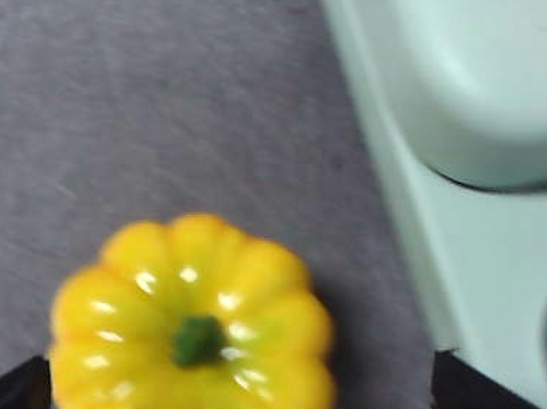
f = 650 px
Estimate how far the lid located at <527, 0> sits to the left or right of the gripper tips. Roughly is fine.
right 7 cm
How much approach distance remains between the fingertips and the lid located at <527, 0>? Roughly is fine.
6 cm
